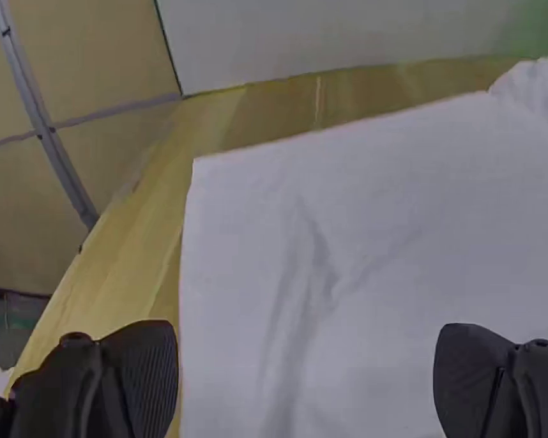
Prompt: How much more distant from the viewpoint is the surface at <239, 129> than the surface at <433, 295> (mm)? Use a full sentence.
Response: The depth offset of the surface at <239, 129> relative to the surface at <433, 295> is 279 mm.

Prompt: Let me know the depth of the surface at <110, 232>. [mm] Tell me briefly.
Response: The camera depth at the surface at <110, 232> is 414 mm.

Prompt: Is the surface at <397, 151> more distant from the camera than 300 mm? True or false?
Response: True.

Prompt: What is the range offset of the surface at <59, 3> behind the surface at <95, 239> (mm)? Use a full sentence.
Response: Along the optical axis, the surface at <59, 3> is offset behind the surface at <95, 239> by 174 mm.

